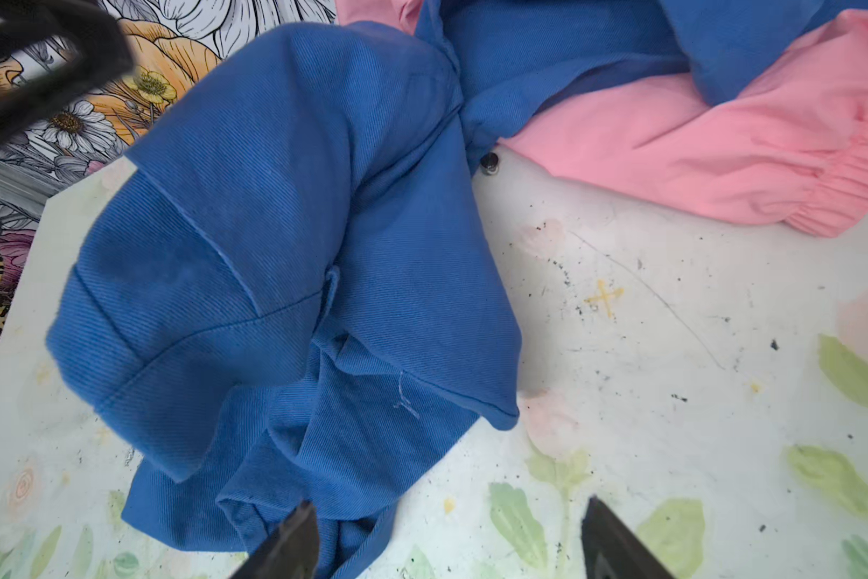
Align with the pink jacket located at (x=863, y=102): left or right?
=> Relative to my fingers, the pink jacket located at (x=863, y=102) is on my right.
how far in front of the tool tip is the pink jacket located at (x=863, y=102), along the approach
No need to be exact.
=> The axial distance from the jaws to the pink jacket located at (x=863, y=102) is 13 cm.
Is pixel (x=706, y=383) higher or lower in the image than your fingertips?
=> Pixel (x=706, y=383) is higher in the image.
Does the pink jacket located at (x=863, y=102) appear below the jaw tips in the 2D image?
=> No.
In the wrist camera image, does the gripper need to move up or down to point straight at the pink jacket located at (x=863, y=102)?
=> In the camera picture, the jaws need to travel toward the pink jacket located at (x=863, y=102) by going up.
